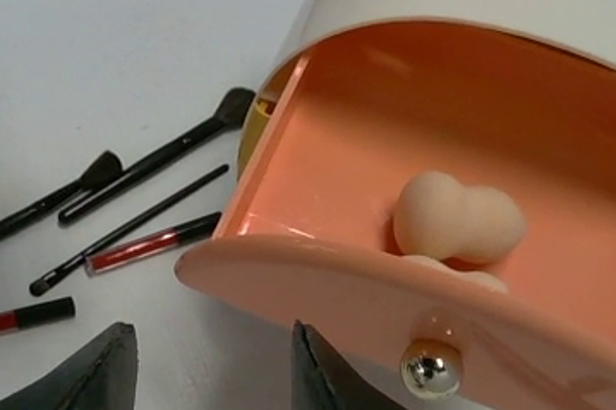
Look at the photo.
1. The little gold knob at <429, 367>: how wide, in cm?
2.2
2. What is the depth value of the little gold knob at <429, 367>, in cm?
24.7
